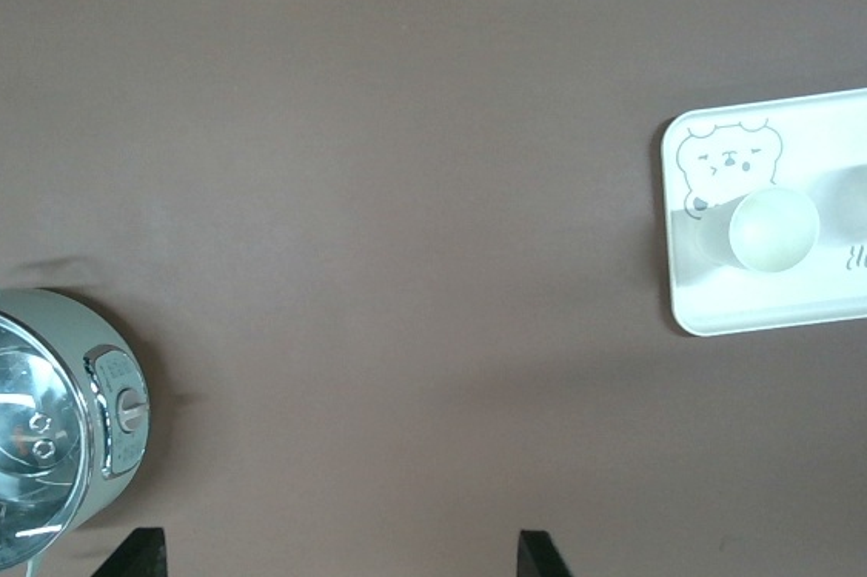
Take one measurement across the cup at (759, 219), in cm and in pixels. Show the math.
Actual size ≈ 7.2 cm
Edge pixels: (759, 190), (759, 271)
Size in the image = 271 - 190 = 81 px
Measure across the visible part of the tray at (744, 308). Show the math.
Actual size ≈ 22.2 cm
Edge pixels: (762, 102), (777, 327)
Size in the image = √((777 - 762)² + (327 - 102)²) = 225 px
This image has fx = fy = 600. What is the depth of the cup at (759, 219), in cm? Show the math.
Distance = focal length × actual size / size in the image = 600 × 7.2 / 81 = 53.3 cm
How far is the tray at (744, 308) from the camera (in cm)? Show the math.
Distance = focal length × actual size / size in the image = 600 × 22.2 / 225 = 59.2 cm
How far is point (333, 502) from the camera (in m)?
0.642
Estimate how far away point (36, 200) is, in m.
0.614
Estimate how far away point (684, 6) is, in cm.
57.4
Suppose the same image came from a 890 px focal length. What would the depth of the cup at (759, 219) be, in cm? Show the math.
Distance = focal length × actual size / size in the image = 890 × 7.2 / 81 = 79.1 cm
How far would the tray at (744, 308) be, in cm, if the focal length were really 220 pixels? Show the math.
Distance = focal length × actual size / size in the image = 220 × 22.2 / 225 = 21.7 cm
